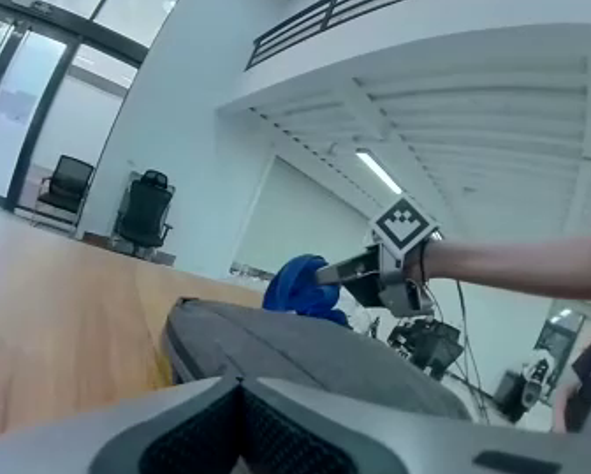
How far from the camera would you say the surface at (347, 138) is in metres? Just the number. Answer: 3.60
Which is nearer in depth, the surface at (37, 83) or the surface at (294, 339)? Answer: surface at (294, 339)
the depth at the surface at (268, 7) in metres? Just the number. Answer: 3.62
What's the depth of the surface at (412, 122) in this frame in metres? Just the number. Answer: 2.67
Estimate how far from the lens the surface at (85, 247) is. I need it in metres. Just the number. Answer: 0.59
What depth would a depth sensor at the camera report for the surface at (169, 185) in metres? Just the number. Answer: 3.31
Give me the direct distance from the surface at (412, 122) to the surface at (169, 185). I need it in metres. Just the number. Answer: 3.05
